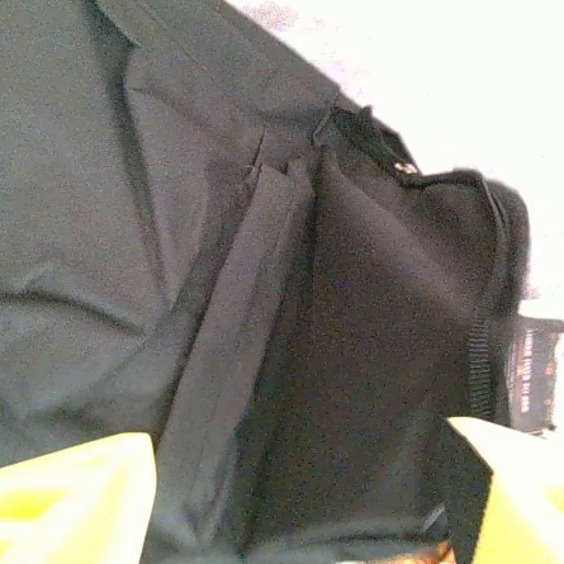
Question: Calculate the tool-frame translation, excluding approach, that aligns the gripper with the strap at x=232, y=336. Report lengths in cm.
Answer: It's 3.3 cm to the left and 7.6 cm down in the gripper's frame.

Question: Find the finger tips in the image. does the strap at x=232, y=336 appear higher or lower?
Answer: In the image, the strap at x=232, y=336 appears higher than the finger tips.

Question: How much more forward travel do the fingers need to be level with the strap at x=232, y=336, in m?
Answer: Roughly 0.146 m ahead of the tips.

